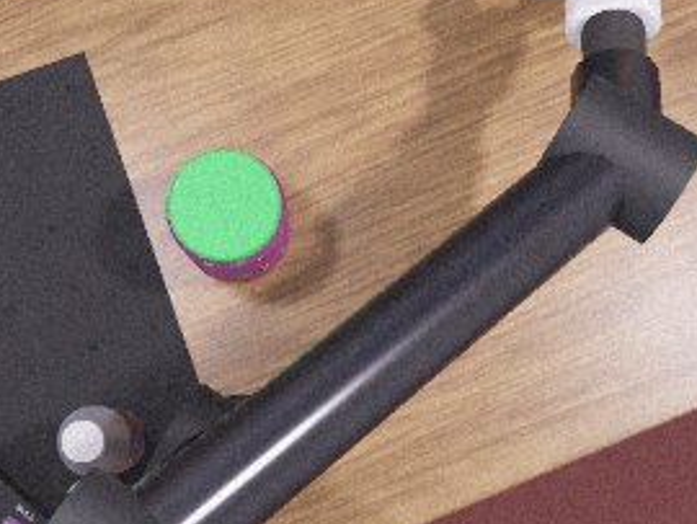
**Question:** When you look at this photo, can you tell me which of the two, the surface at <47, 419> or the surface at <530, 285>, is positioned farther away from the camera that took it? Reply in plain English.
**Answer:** The surface at <47, 419> is deeper.

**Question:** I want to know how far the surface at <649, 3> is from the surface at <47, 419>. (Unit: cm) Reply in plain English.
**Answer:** Best guess: 56.7 centimetres.

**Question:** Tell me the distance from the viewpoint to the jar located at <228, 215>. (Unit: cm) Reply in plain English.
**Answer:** Depth: 102.5 centimetres.

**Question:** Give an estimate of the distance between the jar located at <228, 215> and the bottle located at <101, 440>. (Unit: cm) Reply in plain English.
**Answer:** Just about 18.6 centimetres.

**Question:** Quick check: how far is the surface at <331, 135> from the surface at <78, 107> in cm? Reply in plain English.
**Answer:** ~20.9 centimetres

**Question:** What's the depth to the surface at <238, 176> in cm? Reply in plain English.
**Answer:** Around 102.8 centimetres.

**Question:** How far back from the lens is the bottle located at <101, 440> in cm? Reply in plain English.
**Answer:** It's 99.5 centimetres away.

